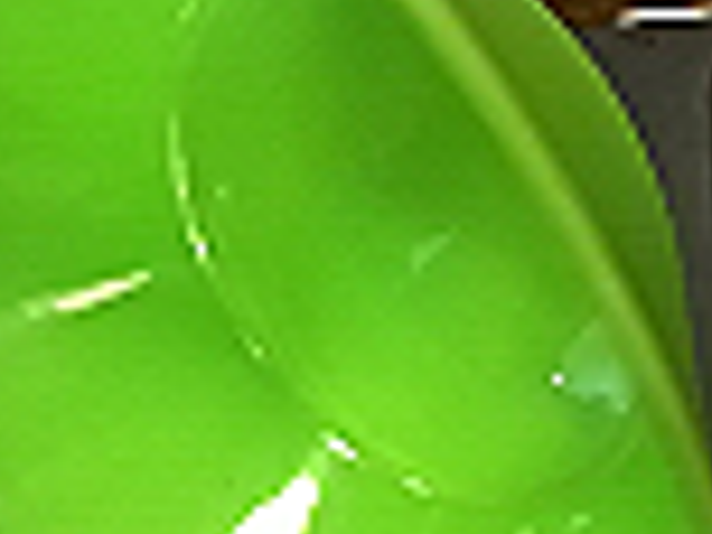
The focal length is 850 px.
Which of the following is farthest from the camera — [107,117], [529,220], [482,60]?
[107,117]

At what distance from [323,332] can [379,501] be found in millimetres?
40

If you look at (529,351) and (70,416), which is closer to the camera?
(529,351)

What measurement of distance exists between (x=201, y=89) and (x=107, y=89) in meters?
0.019

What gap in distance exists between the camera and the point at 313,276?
193mm

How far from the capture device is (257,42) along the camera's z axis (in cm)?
18.1

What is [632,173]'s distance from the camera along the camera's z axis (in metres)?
0.121

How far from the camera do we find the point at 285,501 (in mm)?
197

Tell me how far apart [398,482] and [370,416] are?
1.6 centimetres

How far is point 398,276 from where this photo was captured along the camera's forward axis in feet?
0.607

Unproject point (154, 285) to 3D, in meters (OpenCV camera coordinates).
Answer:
(-0.045, 0.005, 0.207)

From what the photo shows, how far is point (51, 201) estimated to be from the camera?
0.663 feet

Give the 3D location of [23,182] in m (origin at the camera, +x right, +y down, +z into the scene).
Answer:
(-0.070, -0.018, 0.201)

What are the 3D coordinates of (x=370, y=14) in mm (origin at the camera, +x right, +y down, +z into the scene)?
(3, -48, 165)

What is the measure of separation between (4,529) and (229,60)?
0.114 m

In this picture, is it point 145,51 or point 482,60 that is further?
point 145,51

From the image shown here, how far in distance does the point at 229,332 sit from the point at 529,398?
0.246 ft

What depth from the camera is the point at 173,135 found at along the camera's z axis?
198mm

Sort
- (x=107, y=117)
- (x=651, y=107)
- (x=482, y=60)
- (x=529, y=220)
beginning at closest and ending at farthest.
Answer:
(x=482, y=60) → (x=529, y=220) → (x=107, y=117) → (x=651, y=107)

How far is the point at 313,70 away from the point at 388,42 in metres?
0.019

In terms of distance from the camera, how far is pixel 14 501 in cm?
20.1

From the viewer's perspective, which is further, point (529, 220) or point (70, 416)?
point (70, 416)

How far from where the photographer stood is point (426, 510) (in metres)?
0.186
